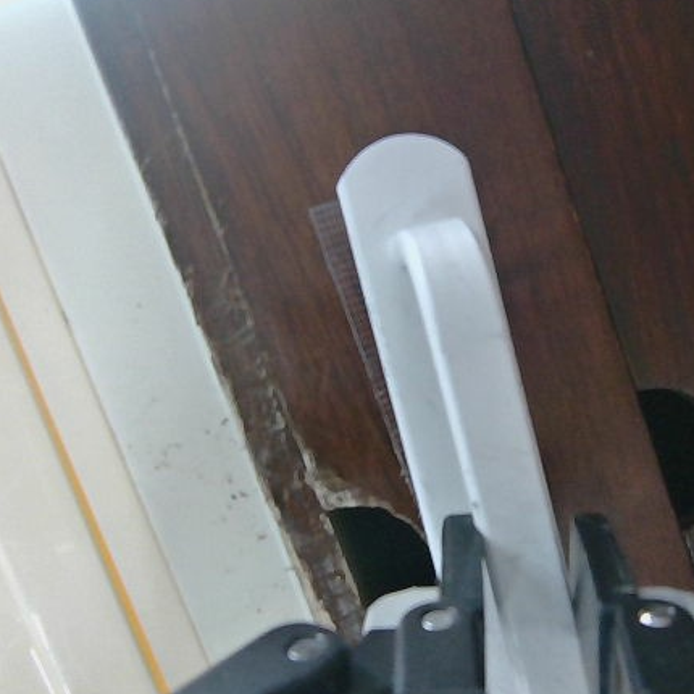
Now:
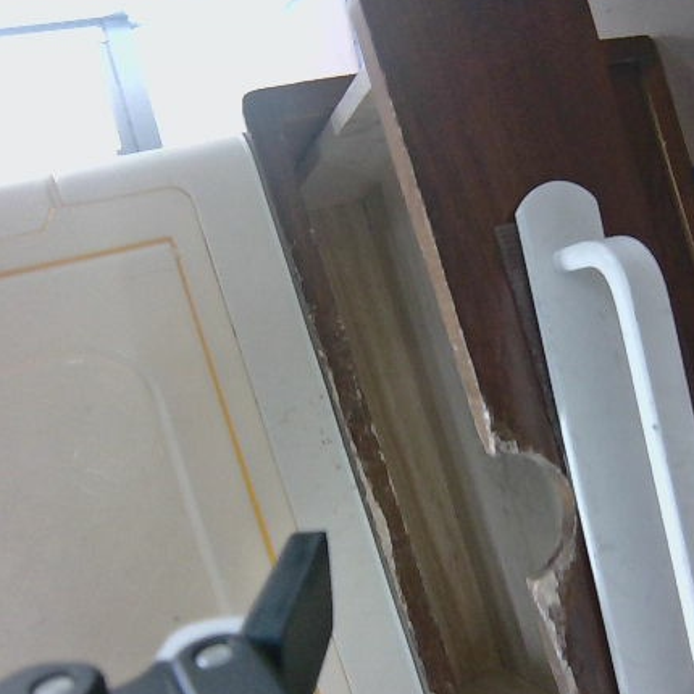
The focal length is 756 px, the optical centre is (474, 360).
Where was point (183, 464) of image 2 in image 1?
[1, 540]
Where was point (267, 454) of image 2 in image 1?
[137, 520]
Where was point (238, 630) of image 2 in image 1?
on the gripper
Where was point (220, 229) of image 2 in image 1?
[26, 140]
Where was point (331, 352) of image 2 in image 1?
[229, 347]
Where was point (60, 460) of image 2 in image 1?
out of view
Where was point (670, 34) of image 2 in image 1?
out of view
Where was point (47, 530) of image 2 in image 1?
out of view
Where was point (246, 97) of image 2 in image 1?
out of view
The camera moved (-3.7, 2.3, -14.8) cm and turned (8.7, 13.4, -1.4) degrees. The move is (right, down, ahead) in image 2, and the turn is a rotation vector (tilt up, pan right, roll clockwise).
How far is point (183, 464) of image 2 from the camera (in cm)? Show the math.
Match in image 1: (1, 540)
Lens distortion: small
With the camera's turn undone = (1, 540) rotated by (-8.7, -13.4, 1.4) degrees = (-341, 704)
Disparity in x = -341 - 183 = -524 px
Pixels from centre = -341 - 474 = -815 px
Depth = (focal length * move right - pixels from centre * move ahead) / disparity = (756 * (-3.7) - (-815) * (-14.8)) / (-524) = (-2797.2 - 12062) / (-524) = -14859.2 / (-524) = 28.4 cm
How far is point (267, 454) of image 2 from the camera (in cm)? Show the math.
Match in image 1: (137, 520)
Lens distortion: small
With the camera's turn undone = (137, 520) rotated by (-8.7, -13.4, 1.4) degrees = (-136, 669)
Disparity in x = -136 - 267 = -403 px
Pixels from centre = -136 - 474 = -610 px
Depth = (focal length * move right - pixels from centre * move ahead) / disparity = (756 * (-3.7) - (-610) * (-14.8)) / (-403) = (-2797.2 - 9028) / (-403) = -11825.2 / (-403) = 29.3 cm
